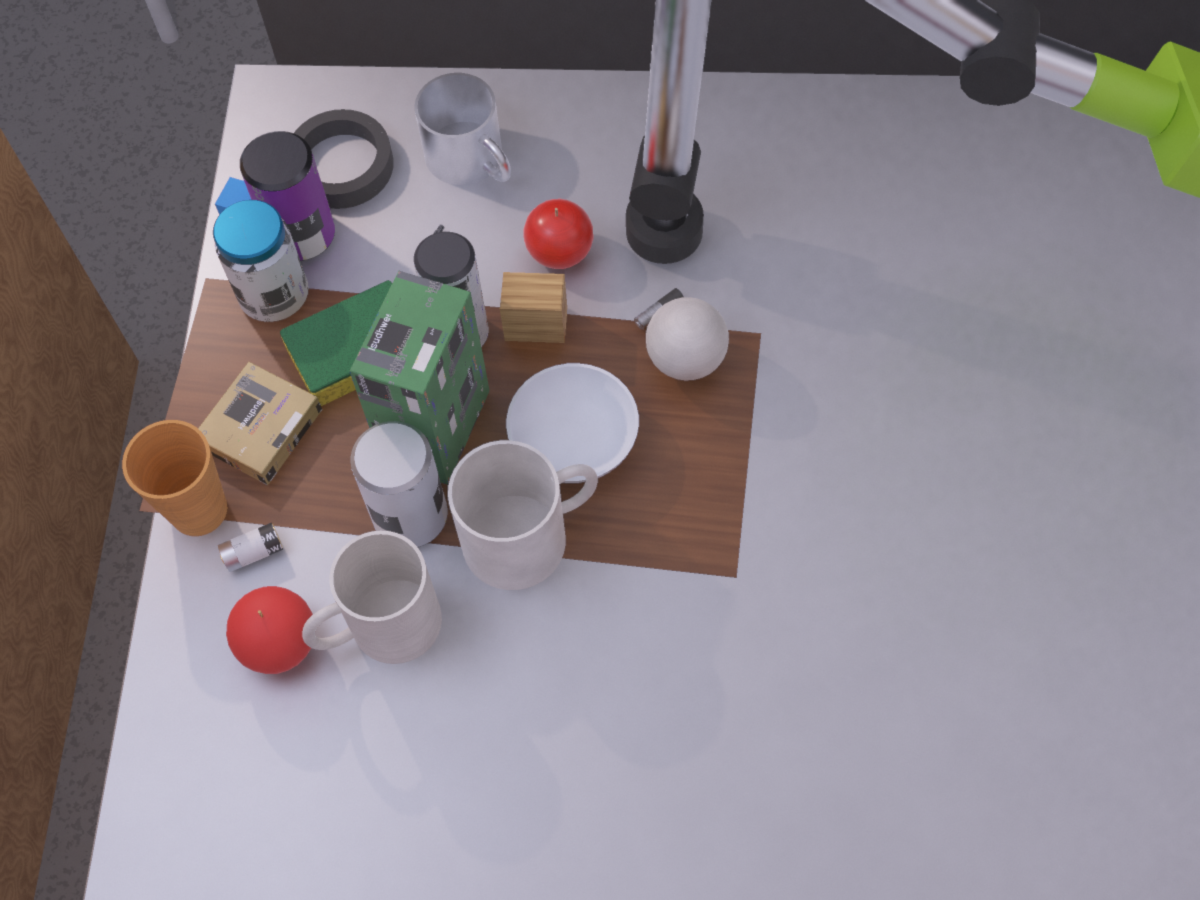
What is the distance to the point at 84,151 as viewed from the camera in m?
2.387

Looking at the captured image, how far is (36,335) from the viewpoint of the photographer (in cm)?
186.1

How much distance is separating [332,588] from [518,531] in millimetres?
193

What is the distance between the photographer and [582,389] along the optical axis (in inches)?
55.95

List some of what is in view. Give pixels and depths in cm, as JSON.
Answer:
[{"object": "can", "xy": [290, 188], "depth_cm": 140.2}, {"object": "bowl", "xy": [575, 417], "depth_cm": 141.9}]

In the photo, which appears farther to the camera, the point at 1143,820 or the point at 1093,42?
the point at 1093,42

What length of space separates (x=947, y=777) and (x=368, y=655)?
488 millimetres

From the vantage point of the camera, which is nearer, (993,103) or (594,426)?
(993,103)

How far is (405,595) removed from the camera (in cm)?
134.8

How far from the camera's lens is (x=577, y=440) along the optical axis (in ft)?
4.621

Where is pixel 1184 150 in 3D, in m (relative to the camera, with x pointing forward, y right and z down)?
(1.179, 0.438, -0.225)

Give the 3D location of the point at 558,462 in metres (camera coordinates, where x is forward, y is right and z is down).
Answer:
(1.399, -0.037, 0.011)

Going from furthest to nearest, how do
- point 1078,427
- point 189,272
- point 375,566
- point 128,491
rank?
point 189,272 → point 128,491 → point 1078,427 → point 375,566

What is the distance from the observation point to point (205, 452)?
1331mm

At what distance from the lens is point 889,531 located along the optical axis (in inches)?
53.79

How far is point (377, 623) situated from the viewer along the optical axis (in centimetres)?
123.6

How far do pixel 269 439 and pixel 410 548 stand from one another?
0.681ft

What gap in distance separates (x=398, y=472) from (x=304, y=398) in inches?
7.33
